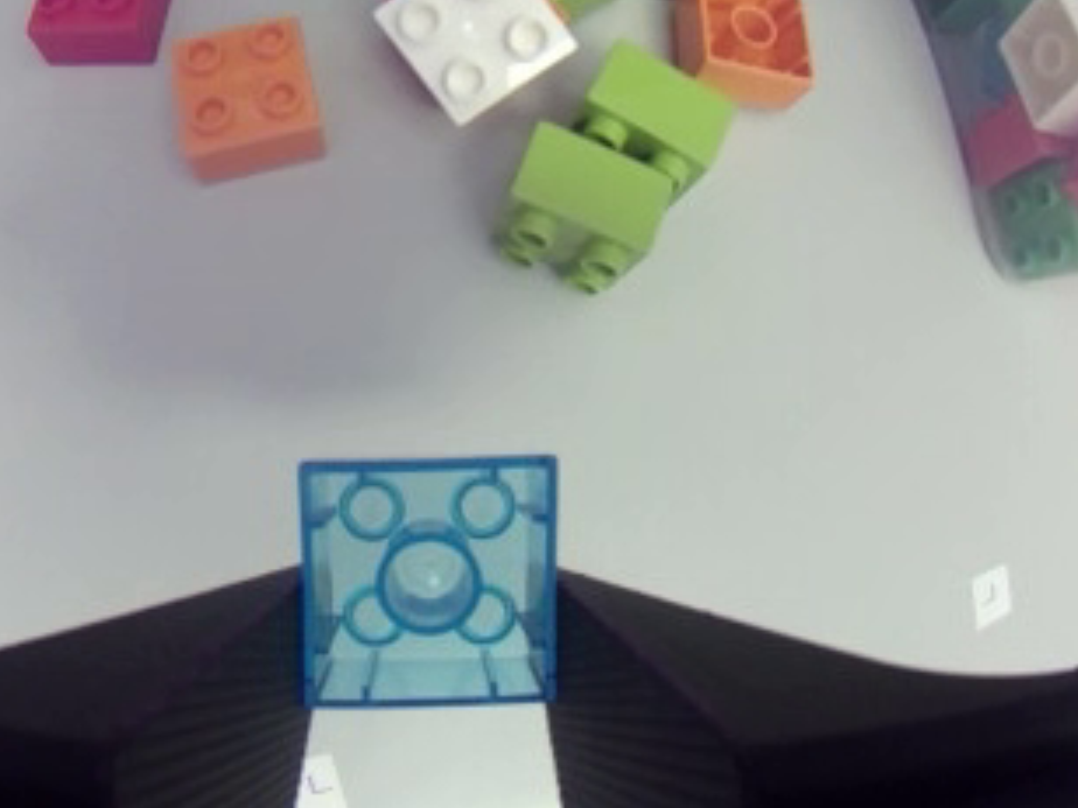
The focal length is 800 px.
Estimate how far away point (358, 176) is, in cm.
18.9
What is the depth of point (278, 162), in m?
0.183
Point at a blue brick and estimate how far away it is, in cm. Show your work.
Position in the image: (428, 582)
Edge pixels: (301, 584), (553, 579)
Apparent span = sqrt((553 - 301)^2 + (584 - 579)^2) = 252 px
True span ≈ 3.4 cm
Distance = focal length * true span / apparent span = 800 * 3.4 / 252 = 10.8 cm
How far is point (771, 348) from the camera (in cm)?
19.1
